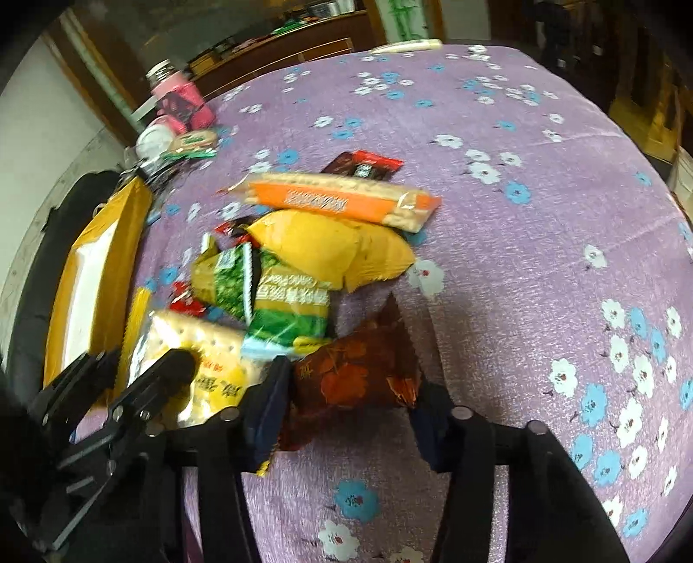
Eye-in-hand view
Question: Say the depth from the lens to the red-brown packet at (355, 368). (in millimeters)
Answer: 95 mm

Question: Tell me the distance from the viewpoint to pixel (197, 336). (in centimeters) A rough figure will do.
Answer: 12 cm

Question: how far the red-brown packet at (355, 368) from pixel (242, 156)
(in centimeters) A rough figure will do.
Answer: 29 cm

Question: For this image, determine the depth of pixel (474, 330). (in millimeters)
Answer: 124 mm

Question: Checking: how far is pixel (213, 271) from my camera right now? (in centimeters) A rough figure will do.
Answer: 15 cm

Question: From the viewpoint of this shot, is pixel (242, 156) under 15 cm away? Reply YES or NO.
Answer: NO

